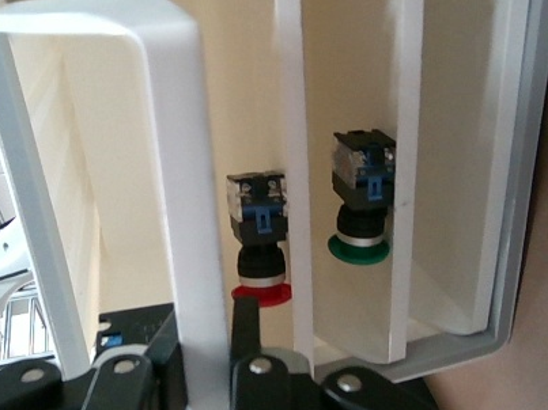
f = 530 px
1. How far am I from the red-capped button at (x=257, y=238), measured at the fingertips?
14.3cm.
